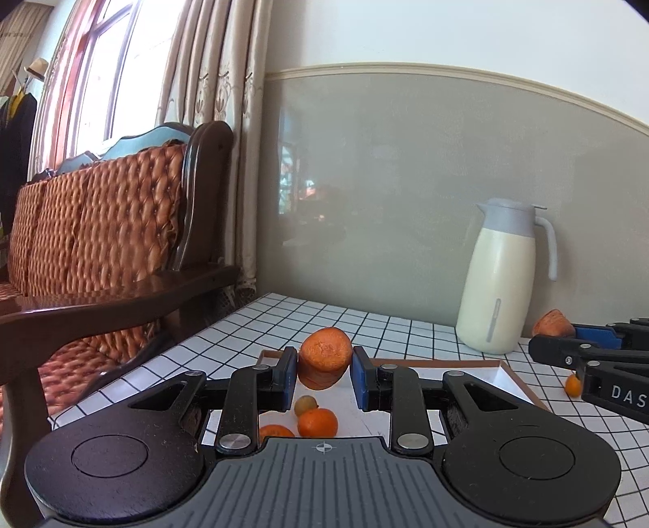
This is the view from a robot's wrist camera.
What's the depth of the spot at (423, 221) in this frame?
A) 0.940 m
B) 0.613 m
B
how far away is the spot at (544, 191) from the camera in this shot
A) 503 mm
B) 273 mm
A
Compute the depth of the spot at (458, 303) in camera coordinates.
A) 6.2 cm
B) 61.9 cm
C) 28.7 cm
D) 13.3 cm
B
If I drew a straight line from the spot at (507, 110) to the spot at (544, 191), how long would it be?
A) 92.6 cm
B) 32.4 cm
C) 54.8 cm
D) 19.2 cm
D
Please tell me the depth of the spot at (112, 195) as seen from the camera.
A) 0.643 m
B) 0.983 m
A
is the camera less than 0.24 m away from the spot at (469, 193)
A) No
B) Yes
A
